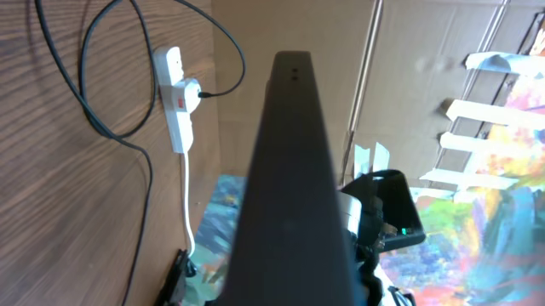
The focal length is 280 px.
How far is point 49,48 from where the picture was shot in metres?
0.25

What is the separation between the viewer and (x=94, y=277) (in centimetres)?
34.2

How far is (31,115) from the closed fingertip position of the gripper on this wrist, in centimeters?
26.8

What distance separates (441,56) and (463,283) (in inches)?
42.59

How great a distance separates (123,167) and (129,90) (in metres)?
0.11

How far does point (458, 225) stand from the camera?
108.2 centimetres

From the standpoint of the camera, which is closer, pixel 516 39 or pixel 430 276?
pixel 516 39

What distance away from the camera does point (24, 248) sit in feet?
0.81

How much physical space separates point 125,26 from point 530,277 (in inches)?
67.85

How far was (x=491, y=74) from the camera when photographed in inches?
30.72

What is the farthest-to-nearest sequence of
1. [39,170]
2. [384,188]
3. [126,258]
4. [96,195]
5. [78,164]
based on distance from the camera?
[126,258] > [96,195] > [78,164] > [39,170] > [384,188]

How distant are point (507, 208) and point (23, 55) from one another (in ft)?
4.52

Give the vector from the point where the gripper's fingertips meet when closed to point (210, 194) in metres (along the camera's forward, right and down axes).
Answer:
(0.776, -0.195, 0.095)

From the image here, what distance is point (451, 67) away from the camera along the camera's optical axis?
77.8 cm

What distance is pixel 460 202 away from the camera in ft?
3.36

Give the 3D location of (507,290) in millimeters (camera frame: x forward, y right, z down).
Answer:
(1260, 1075, 630)

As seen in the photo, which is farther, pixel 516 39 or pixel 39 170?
pixel 516 39

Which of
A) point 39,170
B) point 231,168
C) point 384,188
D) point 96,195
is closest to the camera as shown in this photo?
point 384,188

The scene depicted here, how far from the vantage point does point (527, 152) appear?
0.90 metres

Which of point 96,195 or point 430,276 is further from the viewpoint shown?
point 430,276

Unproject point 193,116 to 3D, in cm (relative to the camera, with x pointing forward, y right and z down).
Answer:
(66.8, -19.2, -9.1)

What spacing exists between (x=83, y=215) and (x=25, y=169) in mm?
94

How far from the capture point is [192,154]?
0.67 m

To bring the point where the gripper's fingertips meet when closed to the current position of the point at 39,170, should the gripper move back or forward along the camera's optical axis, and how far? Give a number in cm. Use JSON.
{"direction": "forward", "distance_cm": 16.0}

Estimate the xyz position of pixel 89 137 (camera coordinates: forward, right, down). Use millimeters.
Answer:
(317, -212, -19)

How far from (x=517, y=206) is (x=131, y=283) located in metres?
1.27

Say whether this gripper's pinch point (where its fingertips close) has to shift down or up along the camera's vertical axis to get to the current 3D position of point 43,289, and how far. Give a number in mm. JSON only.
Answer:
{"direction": "down", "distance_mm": 100}
